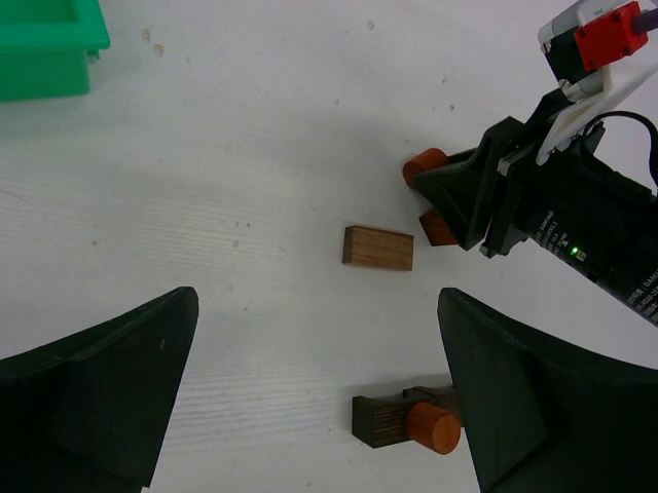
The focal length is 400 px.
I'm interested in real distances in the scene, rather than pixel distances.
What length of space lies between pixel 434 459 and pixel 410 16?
410mm

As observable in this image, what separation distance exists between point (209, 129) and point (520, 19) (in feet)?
1.343

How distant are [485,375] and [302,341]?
20.7 cm

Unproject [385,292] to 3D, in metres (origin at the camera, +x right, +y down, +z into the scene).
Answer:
(0.042, 0.036, 0.339)

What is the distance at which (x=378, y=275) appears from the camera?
337 millimetres

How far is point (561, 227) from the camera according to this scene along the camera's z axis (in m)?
0.250

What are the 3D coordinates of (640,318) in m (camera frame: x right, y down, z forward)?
(0.428, 0.097, 0.557)

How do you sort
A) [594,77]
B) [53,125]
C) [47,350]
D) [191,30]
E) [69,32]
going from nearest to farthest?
[47,350] → [69,32] → [594,77] → [53,125] → [191,30]

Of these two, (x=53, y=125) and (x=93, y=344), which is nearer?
(x=93, y=344)

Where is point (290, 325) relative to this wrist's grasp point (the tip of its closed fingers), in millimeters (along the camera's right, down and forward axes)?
(-25, 31, 146)

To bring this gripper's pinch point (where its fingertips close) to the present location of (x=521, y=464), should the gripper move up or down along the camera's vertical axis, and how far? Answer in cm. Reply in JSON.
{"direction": "down", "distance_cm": 2.2}

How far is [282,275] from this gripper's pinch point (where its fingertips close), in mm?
150

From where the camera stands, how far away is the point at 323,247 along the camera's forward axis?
0.313 meters

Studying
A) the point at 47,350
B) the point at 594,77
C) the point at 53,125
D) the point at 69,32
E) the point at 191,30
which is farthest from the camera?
the point at 191,30

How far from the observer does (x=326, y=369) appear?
1.005 feet

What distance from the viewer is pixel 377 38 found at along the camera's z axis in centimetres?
35.7

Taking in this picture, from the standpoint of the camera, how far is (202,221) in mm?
269

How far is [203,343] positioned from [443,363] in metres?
0.217

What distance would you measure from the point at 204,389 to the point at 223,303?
0.057m

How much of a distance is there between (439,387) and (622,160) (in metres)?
0.458

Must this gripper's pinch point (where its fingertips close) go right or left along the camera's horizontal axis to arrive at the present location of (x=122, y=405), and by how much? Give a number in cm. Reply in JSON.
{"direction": "left", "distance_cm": 4.5}

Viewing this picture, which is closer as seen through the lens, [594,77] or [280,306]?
[594,77]

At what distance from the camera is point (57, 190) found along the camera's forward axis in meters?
0.231

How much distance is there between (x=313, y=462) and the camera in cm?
29.6

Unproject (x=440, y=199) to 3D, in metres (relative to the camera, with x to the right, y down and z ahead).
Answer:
(0.086, -0.041, 0.327)

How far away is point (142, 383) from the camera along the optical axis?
10.9 cm
